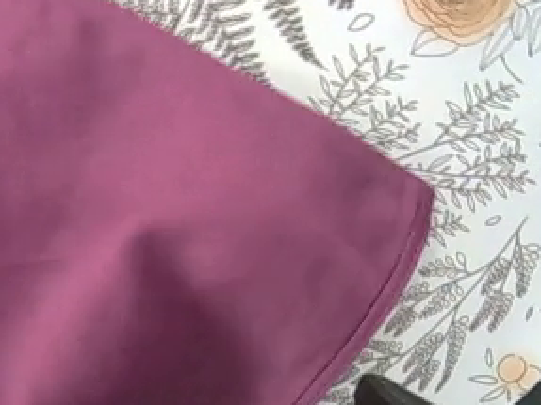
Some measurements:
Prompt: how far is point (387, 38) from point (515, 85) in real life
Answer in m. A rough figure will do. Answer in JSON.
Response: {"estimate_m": 0.05}

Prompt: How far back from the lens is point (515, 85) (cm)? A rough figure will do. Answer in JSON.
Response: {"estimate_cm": 28}

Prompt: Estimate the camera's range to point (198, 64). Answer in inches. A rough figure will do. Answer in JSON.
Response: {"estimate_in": 10}

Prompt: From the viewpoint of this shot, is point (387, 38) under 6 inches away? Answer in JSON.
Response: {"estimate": false}

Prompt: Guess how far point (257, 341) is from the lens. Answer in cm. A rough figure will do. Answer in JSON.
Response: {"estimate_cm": 27}

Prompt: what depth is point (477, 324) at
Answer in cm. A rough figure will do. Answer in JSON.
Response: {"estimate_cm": 28}

